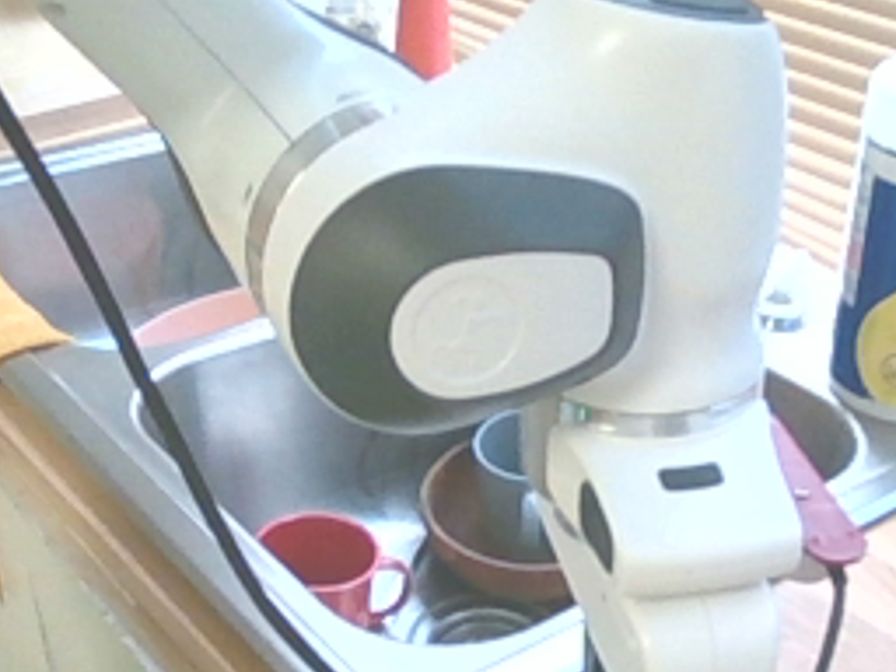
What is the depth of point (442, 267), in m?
0.384
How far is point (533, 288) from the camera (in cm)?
39.8
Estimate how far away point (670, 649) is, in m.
0.454
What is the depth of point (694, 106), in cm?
40.7
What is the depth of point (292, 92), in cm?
45.0
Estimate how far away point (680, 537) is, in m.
0.446
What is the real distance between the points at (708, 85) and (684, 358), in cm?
8.9
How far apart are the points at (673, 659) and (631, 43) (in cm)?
19.3
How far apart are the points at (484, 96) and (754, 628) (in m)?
0.191
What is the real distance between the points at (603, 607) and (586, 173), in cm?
18.4
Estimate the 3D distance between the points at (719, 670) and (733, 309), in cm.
11.9
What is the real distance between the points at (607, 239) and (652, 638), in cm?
13.2
